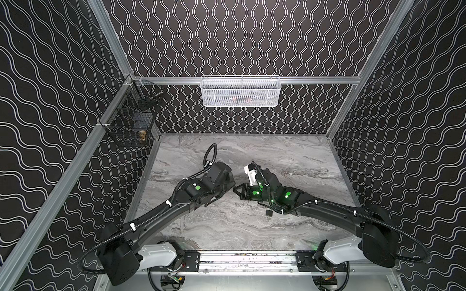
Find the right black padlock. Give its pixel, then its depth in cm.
(269, 215), 87.5 cm
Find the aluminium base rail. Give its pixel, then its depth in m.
(210, 262), 0.769 m
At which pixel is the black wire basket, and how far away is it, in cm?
(129, 121), 94.8 cm
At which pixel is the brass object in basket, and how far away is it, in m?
(142, 132), 0.826 m
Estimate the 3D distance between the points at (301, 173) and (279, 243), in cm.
40.8
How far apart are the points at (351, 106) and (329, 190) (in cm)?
50.3
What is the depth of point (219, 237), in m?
0.82
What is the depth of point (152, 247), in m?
0.55
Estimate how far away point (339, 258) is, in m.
0.59
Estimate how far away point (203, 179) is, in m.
0.59
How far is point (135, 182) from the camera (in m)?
1.01
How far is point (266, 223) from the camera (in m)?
0.86
